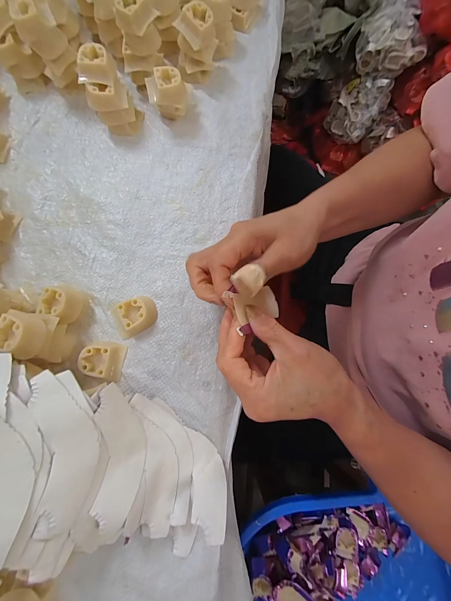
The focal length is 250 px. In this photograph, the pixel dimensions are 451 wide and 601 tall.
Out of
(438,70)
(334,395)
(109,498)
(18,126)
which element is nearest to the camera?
(334,395)

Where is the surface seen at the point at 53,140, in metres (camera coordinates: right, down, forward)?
(-0.227, -0.210, 0.333)

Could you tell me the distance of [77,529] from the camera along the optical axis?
0.20 m

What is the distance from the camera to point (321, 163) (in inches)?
43.85

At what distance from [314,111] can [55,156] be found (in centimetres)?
116.3

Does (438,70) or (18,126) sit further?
(438,70)

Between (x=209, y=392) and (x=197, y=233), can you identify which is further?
(x=197, y=233)

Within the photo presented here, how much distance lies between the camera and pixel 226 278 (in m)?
0.20

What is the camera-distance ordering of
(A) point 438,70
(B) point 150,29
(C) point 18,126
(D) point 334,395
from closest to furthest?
1. (D) point 334,395
2. (B) point 150,29
3. (C) point 18,126
4. (A) point 438,70

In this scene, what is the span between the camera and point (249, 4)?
13.56 inches

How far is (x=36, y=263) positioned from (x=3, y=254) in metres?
0.04

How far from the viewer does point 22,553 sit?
0.18 meters

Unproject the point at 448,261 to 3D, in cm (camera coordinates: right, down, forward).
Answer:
(18.1, -3.2, 20.5)

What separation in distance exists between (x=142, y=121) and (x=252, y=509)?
27.51 inches

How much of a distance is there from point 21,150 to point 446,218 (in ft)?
1.59

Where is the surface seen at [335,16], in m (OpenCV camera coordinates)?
(0.365, -0.944, 0.840)

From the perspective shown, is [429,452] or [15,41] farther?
[15,41]

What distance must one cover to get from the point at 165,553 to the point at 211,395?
0.14 meters

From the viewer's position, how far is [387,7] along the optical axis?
2.710 feet

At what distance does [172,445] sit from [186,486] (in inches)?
1.57

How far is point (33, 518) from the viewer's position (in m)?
0.18

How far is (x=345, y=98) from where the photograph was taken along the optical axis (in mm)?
919

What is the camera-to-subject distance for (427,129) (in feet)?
0.79
